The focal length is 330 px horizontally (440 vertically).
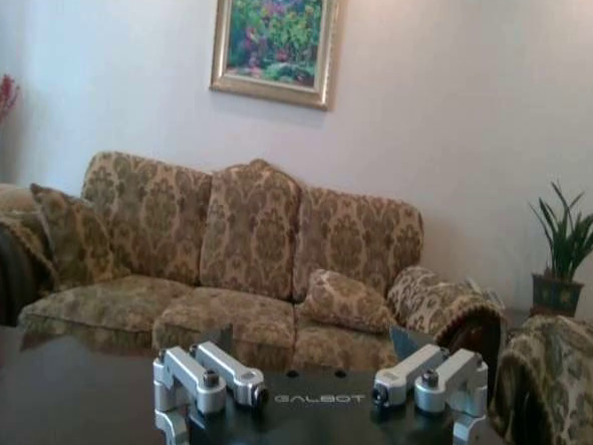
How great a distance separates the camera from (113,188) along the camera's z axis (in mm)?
1910

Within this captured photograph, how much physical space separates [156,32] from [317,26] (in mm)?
1101

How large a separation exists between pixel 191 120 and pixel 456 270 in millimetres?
1977

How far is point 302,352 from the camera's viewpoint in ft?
4.27

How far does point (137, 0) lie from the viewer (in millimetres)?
2201

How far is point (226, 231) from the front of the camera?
1917 mm

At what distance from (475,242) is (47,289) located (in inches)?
97.50

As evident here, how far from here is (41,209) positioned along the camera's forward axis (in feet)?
4.70

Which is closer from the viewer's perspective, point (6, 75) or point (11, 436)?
point (11, 436)

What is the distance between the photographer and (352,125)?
88.53 inches

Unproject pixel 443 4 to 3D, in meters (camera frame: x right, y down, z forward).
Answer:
(1.005, -1.115, 2.240)

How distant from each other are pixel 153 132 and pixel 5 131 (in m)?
1.02

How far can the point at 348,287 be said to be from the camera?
1.58m

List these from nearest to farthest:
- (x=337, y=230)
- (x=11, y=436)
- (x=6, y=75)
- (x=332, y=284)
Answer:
(x=11, y=436)
(x=332, y=284)
(x=337, y=230)
(x=6, y=75)

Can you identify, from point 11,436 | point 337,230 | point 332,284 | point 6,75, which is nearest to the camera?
point 11,436

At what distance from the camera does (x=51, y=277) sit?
1403 mm

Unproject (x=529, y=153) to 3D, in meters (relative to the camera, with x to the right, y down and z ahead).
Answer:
(1.606, -0.358, 2.266)

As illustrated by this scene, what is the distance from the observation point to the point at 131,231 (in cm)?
187.9

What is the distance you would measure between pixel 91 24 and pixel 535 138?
10.175 feet

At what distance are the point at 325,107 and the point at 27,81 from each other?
6.714ft

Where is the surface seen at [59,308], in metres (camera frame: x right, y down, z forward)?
(-0.958, 0.262, 1.290)

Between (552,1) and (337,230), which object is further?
(552,1)

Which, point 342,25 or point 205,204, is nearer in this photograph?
point 205,204
